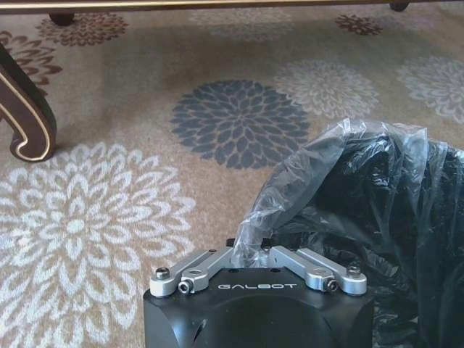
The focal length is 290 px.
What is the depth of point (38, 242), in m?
0.52
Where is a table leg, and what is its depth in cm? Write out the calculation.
Pixel: (25, 109)
Edge pixels: (11, 57), (40, 161)
Span in pixels = √((40 - 11)² + (161 - 57)²) = 108 px
True span ≈ 21.9 cm
Depth = focal length × true span / span in pixels = 290 × 21.9 / 108 = 58.8 cm
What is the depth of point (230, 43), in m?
1.06
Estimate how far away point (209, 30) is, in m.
1.11
